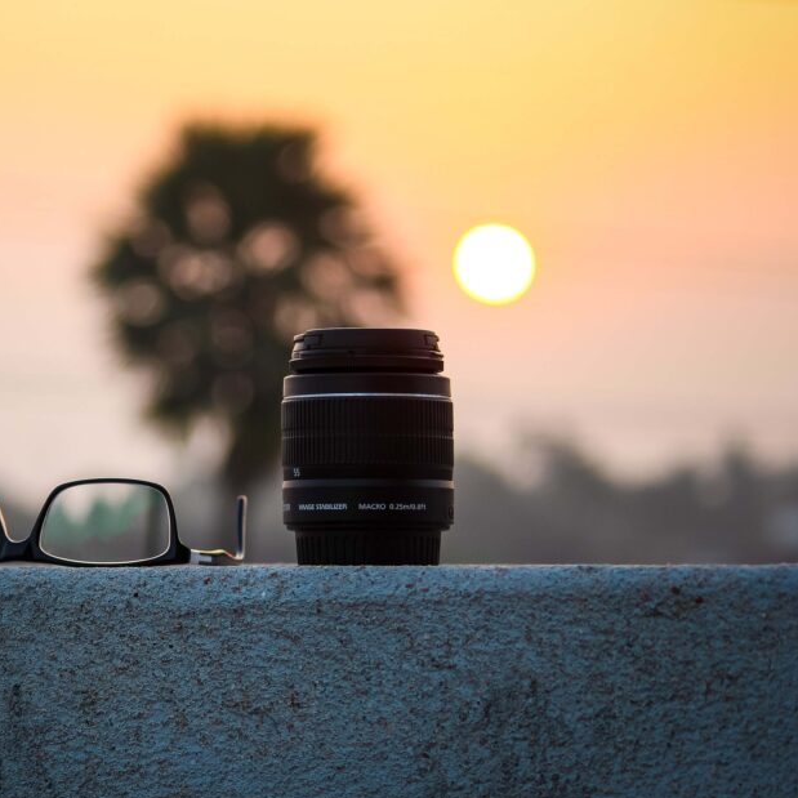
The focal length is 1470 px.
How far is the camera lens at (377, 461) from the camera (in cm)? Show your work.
Endpoints: (367, 328), (367, 565)
Physical size ~ 33.4 cm
Size in the image = 565 - 328 = 237 px
Distance = focal length * physical size / size in the image = 1470 * 33.4 / 237 = 207.2 cm
